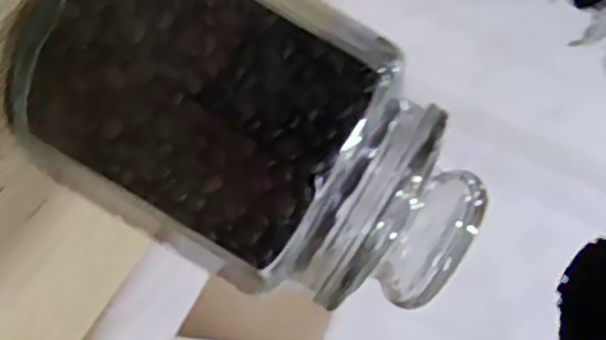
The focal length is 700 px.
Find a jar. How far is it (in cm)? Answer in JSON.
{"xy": [208, 105], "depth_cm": 23.5}
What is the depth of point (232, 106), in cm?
23.6
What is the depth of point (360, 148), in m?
0.245
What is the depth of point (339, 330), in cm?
62.6
